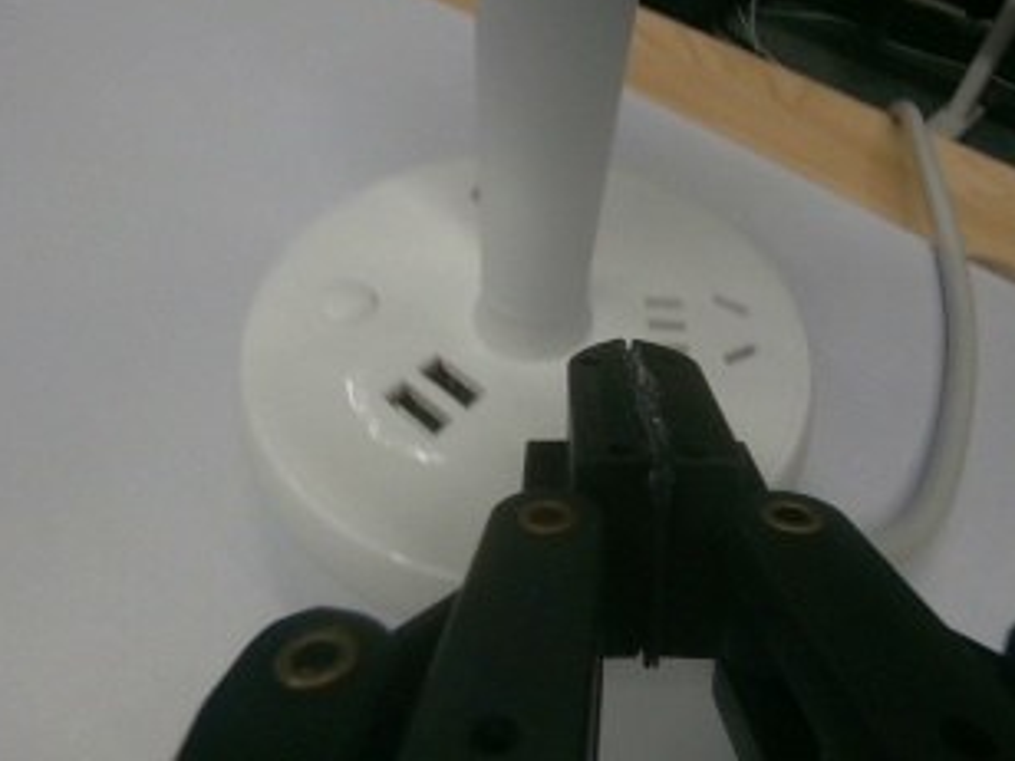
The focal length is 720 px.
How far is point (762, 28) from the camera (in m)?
1.96
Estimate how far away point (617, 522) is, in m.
0.08
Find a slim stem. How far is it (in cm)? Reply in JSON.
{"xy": [548, 153], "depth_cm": 10.8}
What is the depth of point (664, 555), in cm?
7.8
